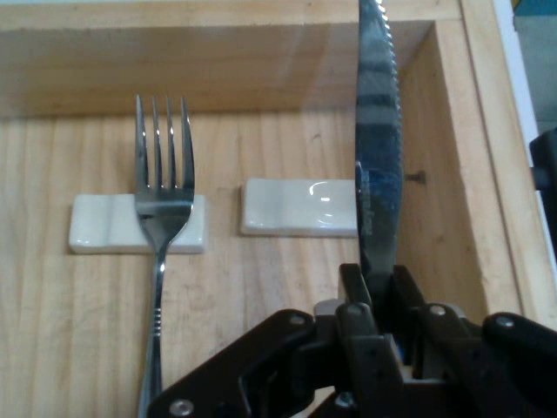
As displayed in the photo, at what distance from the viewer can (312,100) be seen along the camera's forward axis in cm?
33.1

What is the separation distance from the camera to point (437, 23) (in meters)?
0.26

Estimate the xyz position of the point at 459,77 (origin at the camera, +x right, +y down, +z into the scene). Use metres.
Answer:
(0.087, -0.063, 0.255)

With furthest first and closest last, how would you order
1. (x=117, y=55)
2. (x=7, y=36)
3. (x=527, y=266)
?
(x=117, y=55) → (x=7, y=36) → (x=527, y=266)

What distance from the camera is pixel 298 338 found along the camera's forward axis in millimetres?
130

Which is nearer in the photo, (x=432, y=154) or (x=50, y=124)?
(x=432, y=154)

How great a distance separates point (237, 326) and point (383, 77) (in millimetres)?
180

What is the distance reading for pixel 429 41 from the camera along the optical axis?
27.0cm

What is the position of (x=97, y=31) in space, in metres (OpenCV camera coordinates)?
(-0.086, -0.084, 0.252)

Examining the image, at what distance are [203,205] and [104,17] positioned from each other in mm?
109

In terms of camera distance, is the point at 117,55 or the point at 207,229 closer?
the point at 117,55

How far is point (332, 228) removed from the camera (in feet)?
1.01

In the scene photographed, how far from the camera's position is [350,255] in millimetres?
316

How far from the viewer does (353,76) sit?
12.11 inches

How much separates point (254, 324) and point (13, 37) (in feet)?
0.63

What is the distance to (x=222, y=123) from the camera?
0.34 meters

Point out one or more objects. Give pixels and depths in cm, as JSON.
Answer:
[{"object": "fork", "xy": [163, 225], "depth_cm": 29.4}, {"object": "serrated table knife", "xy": [377, 157], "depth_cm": 17.2}]

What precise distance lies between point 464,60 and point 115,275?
0.22 meters
